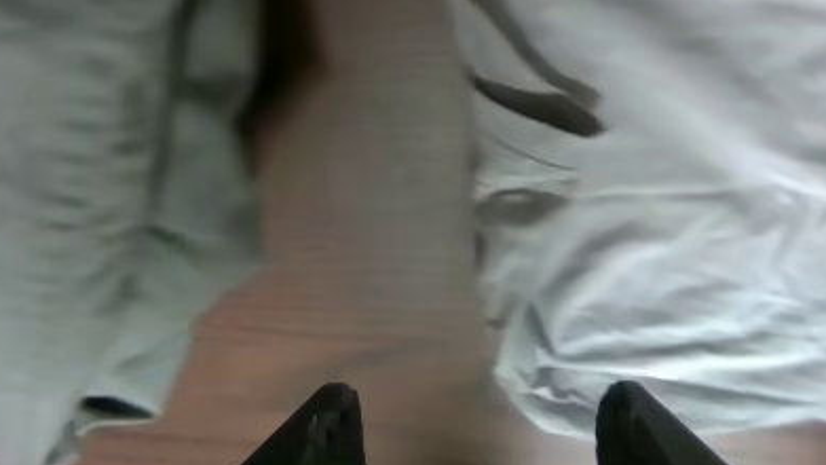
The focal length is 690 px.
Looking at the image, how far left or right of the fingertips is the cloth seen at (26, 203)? 4.4 inches to the left
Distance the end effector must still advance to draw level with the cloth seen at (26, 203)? 3.1 inches
